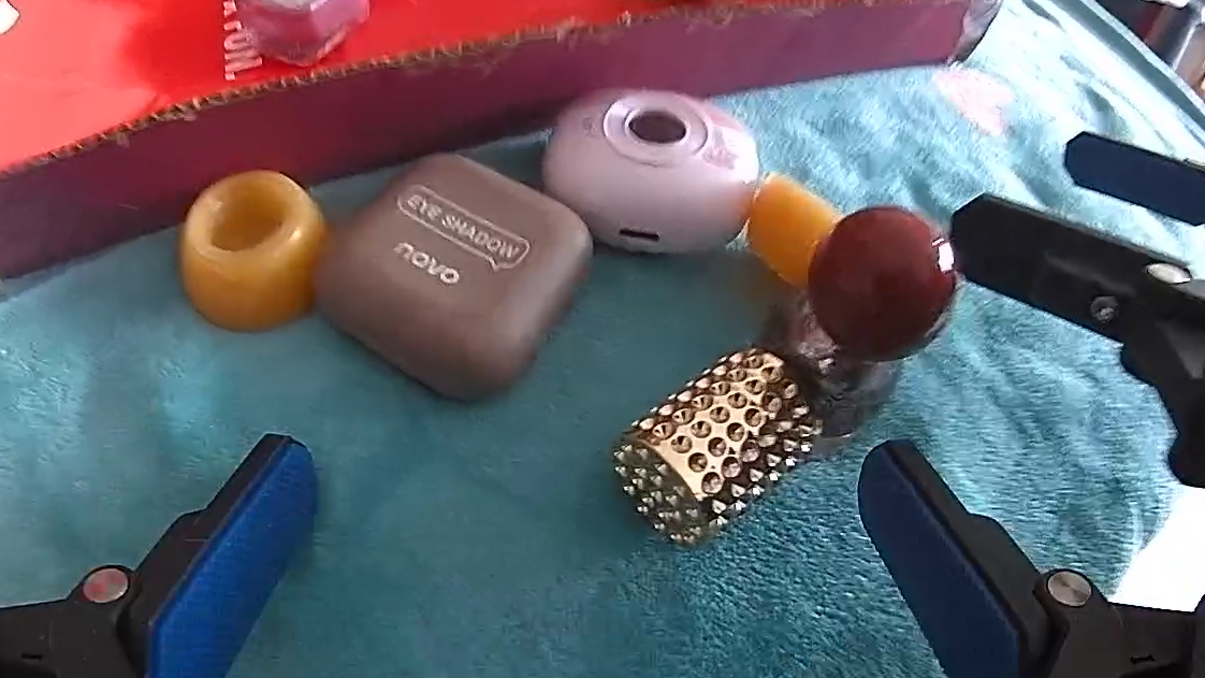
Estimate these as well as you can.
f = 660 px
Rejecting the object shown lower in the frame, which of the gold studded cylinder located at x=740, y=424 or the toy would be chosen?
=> The toy
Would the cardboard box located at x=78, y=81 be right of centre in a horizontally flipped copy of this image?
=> Yes
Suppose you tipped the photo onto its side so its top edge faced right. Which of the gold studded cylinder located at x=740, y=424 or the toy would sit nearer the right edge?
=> The toy
